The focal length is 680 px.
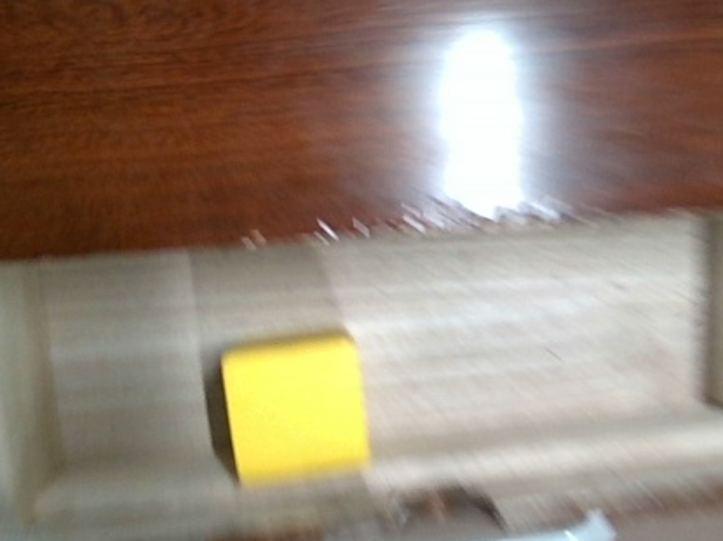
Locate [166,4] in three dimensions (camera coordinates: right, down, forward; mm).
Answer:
(-55, -75, 201)

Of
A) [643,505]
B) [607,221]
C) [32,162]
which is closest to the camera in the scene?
[32,162]

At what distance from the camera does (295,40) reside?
20.4 centimetres

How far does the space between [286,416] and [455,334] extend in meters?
0.084

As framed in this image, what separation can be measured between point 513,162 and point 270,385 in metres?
0.129

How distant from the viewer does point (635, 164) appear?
0.700ft

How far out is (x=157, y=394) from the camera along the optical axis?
293 mm

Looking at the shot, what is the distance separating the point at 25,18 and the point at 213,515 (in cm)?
17.7

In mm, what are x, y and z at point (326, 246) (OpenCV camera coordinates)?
(-14, -10, 295)

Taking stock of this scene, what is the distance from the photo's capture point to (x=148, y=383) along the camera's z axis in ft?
0.959

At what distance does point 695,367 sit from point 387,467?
159 mm

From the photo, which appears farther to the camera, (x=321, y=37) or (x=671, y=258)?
(x=671, y=258)

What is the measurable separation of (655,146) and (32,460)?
0.251 m

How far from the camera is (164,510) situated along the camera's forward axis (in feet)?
0.853

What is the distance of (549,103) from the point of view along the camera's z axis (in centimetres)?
21.1

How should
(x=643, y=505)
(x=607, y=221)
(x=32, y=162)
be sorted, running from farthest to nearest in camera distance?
(x=607, y=221), (x=643, y=505), (x=32, y=162)

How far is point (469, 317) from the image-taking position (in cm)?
30.2

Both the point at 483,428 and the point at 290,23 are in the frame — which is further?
the point at 483,428

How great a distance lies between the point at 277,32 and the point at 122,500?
18.5 cm

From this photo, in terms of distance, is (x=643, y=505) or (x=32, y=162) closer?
(x=32, y=162)

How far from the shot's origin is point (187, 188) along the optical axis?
20.4 cm

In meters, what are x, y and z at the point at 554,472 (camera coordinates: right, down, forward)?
(0.081, 0.084, 0.270)

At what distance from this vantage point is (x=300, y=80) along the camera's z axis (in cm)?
20.5
